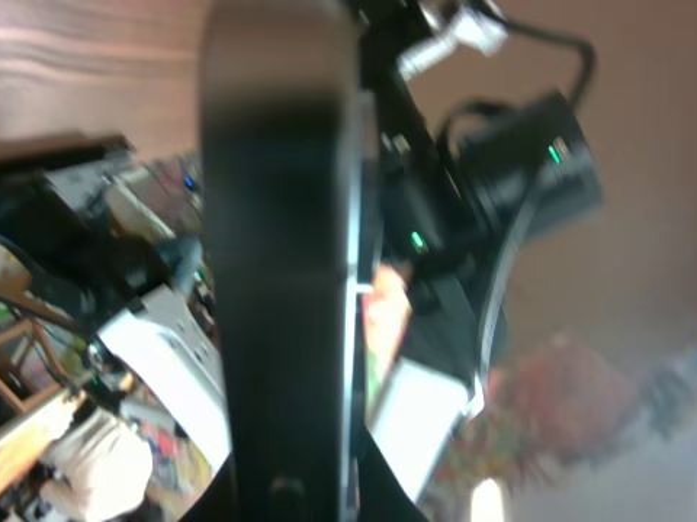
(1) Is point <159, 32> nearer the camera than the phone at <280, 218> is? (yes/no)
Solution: No
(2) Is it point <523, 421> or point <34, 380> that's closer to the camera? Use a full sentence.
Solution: Of point <34, 380> and point <523, 421>, the one nearer the lens is point <34, 380>.
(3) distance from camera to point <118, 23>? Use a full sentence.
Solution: From the viewpoint of this photo, point <118, 23> is 357 mm away.
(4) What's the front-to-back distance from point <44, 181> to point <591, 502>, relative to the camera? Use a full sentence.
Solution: Behind point <44, 181>, at a greater camera distance, sits point <591, 502>, by 2144 mm.
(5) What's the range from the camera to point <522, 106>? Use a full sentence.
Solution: The depth of point <522, 106> is 262 mm.
